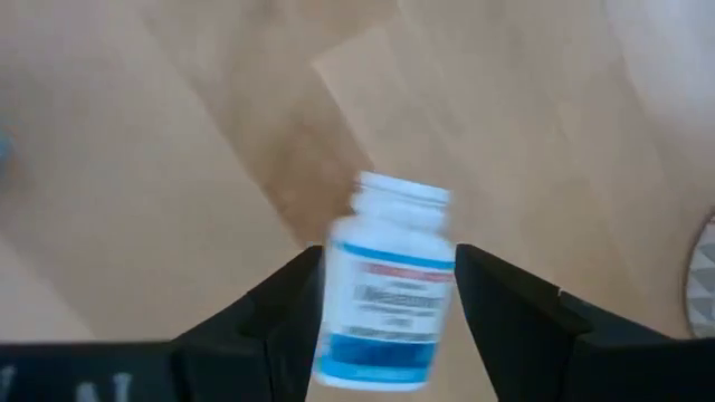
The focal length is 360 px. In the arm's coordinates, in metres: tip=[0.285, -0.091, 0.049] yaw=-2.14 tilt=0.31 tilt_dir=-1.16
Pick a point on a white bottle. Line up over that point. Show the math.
White bottle: at (388, 251)
Spot straight below the gripper: (372, 244)
Offset right in the image ≈ 0.006 m
Offset up in the image ≈ -0.003 m
Image right, in the arm's axes = (cos(yaw), sin(yaw)) = (cos(-2.14), sin(-2.14)) = (-0.539, -0.842)
Image up, in the arm's axes = (-sin(yaw), cos(yaw)) = (0.842, -0.539)
Move = offset right × image right + offset up × image up = 0.006 × (-0.539, -0.842) + (-0.003) × (0.842, -0.539) = (-0.006, -0.003) m
Goal = tip + move = (0.285, -0.091) + (-0.006, -0.003) = (0.279, -0.094) m
Length of the move = √((-0.006)² + (-0.003)²) = 0.007 m
Lined up to begin with (within 0.02 m)? 0.007 < 0.02, so yes
